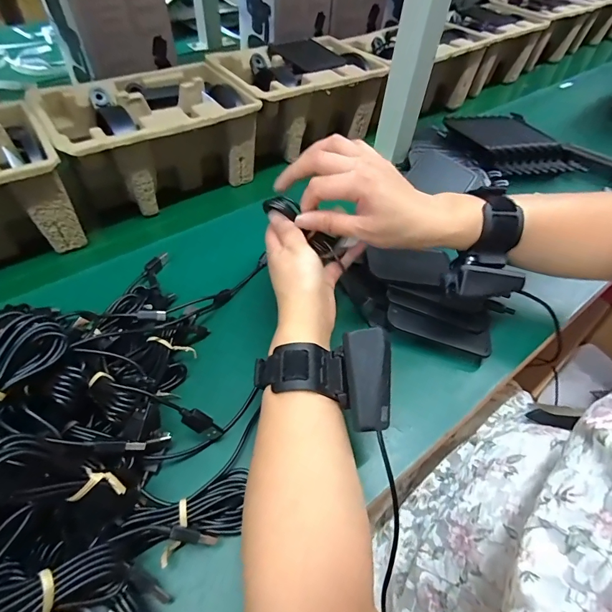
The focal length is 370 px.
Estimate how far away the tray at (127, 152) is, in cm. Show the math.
Endpoints: (49, 139), (261, 105)
Physical size: about 26.8 cm
Size in the image = sqrt((261 - 49)^2 + (139 - 105)^2) = 215 px
Depth = focal length * physical size / size in the image = 370 * 26.8 / 215 = 46.1 cm
